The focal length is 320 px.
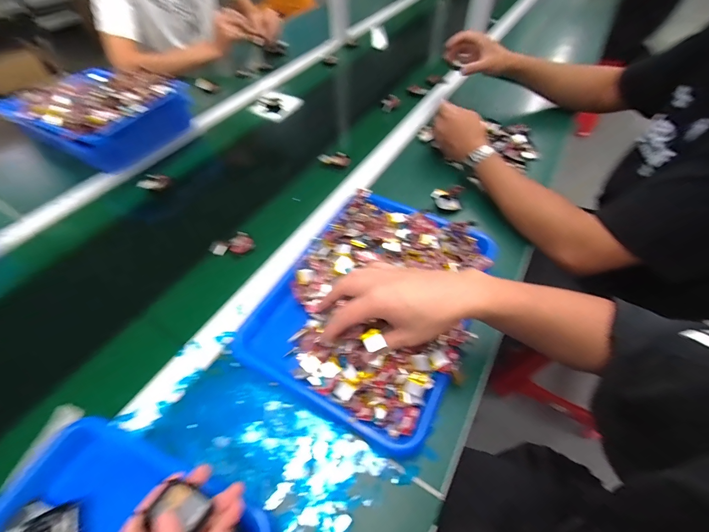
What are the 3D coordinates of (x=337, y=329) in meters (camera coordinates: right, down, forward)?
(-0.018, 0.066, 0.332)

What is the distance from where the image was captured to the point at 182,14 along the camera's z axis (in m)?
0.922

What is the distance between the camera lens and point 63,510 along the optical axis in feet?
0.956

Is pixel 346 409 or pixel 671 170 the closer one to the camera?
pixel 346 409

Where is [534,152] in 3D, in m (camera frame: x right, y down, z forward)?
(0.352, -0.223, 0.621)

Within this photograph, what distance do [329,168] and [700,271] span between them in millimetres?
630

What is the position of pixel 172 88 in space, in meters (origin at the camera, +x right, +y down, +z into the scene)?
(-0.377, -0.367, 0.658)

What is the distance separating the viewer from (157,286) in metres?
0.627

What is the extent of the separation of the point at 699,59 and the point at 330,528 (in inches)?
31.00

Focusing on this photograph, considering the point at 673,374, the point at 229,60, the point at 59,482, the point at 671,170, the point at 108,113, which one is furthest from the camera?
the point at 229,60

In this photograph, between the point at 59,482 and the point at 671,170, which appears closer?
the point at 59,482

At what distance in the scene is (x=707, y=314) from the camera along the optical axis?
0.559 metres

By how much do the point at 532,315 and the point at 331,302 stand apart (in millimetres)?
207

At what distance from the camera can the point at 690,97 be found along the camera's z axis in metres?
0.499

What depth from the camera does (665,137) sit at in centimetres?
54.1

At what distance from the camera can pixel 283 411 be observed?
0.357 m

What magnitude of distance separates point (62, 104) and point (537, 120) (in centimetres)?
103.1

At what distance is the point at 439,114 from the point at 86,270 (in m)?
0.691

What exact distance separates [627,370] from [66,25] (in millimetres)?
2846

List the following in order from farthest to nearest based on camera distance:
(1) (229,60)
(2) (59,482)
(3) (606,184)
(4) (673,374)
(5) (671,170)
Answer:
(1) (229,60) > (3) (606,184) > (5) (671,170) > (2) (59,482) > (4) (673,374)

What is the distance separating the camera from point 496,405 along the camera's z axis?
38.03 inches

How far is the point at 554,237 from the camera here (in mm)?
463
